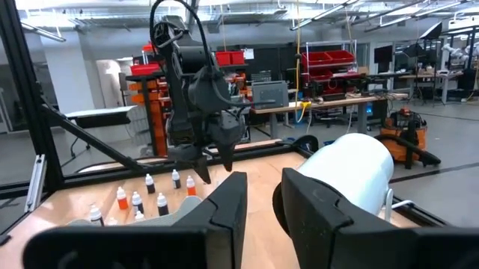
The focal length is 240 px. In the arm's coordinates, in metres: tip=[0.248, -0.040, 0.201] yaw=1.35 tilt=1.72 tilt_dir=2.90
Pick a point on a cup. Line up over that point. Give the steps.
Cup: at (352, 168)
Going straight down, the gripper lands: below the picture
Gap right in the picture ≈ 0.103 m
Gap up in the picture ≈ 0.140 m
Picture right, in the arm's axes = (cos(yaw), sin(yaw)) = (cos(1.35), sin(1.35)) = (0.219, 0.976)
Picture up, in the arm's axes = (-sin(yaw), cos(yaw)) = (-0.976, 0.219)
Move = gap right · picture right + gap up · picture up = 0.103 · (0.219, 0.976) + 0.140 · (-0.976, 0.219) = (-0.114, 0.131) m
Goal = tip + move = (0.248, -0.040) + (-0.114, 0.131) = (0.134, 0.091) m
Length of the move = √((-0.114)² + 0.131²) = 0.174 m
Lined up to begin with (within 0.02 m)? 0.174 ≥ 0.02, so no
